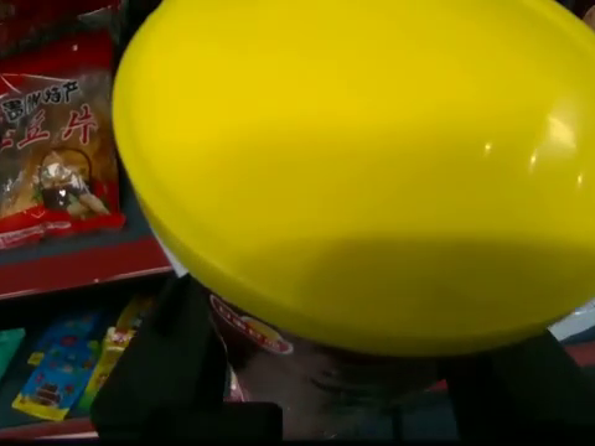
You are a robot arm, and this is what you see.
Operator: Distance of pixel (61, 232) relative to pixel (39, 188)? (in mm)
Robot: 57 millimetres
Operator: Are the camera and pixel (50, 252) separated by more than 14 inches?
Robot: yes
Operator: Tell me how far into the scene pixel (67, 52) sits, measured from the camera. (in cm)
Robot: 53.1 centimetres
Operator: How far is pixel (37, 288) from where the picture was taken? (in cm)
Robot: 46.4 centimetres
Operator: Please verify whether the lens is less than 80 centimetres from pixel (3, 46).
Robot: yes
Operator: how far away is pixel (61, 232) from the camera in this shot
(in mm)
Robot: 474 millimetres
